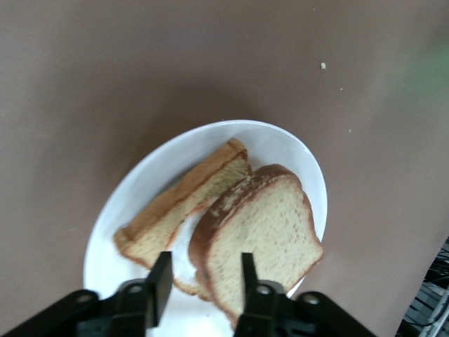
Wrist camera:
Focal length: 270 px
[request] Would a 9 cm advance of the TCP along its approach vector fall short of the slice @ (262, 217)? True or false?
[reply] False
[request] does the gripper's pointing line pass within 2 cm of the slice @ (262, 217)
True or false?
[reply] False
